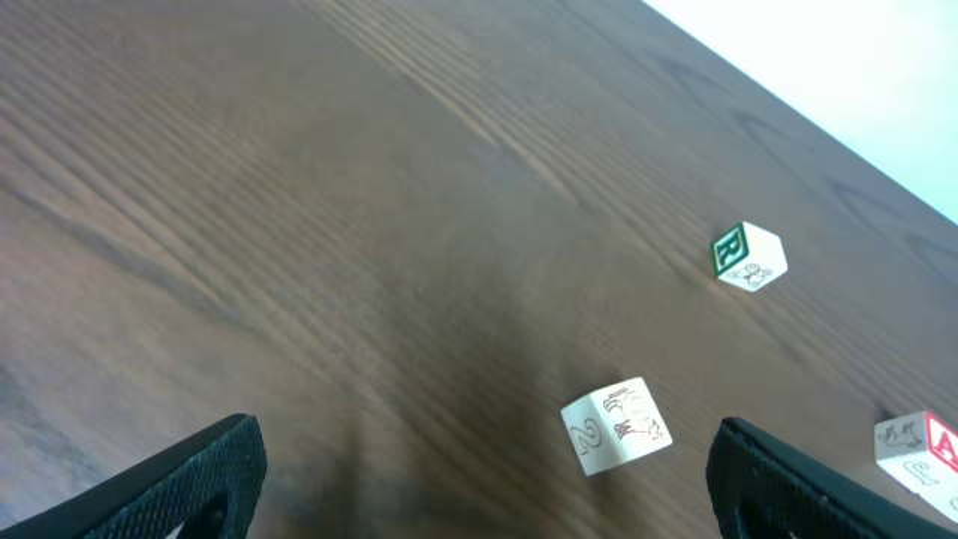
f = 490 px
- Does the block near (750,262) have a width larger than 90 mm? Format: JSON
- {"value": false}
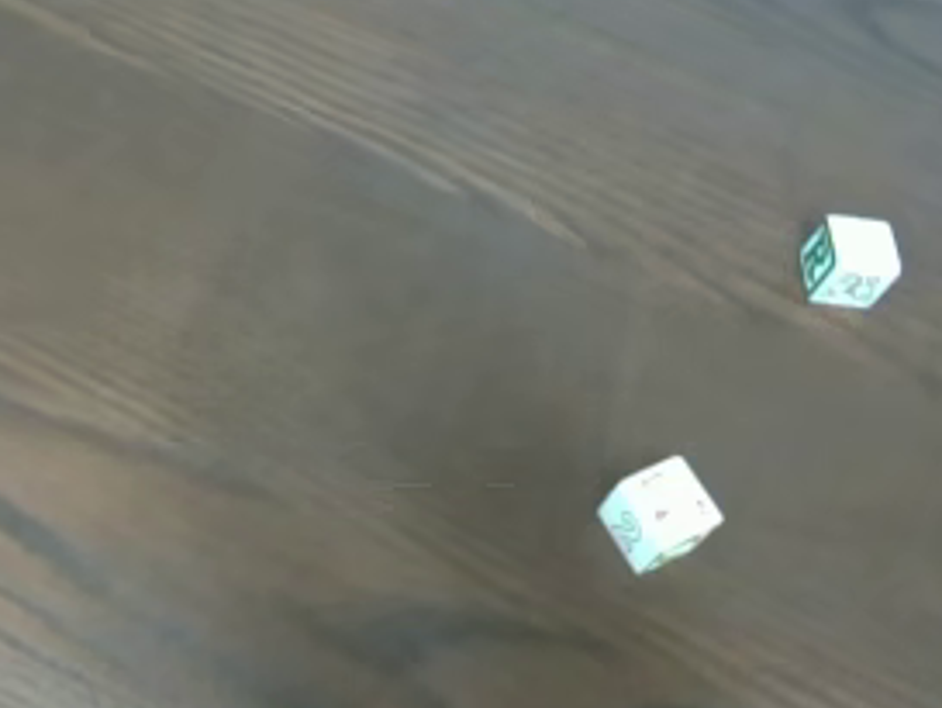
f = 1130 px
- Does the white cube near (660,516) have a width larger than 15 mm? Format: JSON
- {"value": true}
